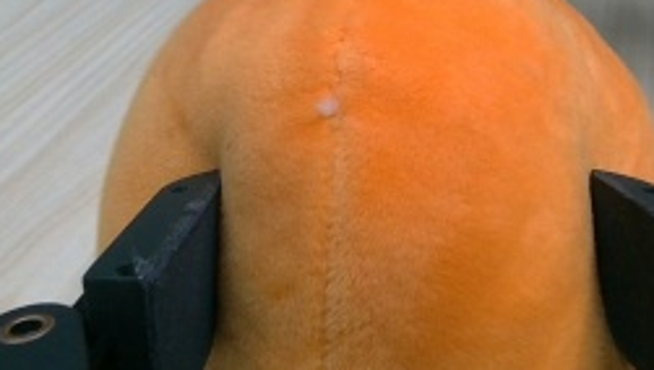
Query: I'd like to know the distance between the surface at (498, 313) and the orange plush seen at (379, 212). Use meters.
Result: ~0.020 m
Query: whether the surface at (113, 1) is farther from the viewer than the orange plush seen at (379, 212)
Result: yes
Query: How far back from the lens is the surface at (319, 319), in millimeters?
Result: ~69 mm
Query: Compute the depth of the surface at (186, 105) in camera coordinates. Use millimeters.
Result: ~93 mm
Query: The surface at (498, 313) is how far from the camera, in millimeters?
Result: ~69 mm
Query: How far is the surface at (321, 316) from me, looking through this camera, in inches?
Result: ~2.7 in
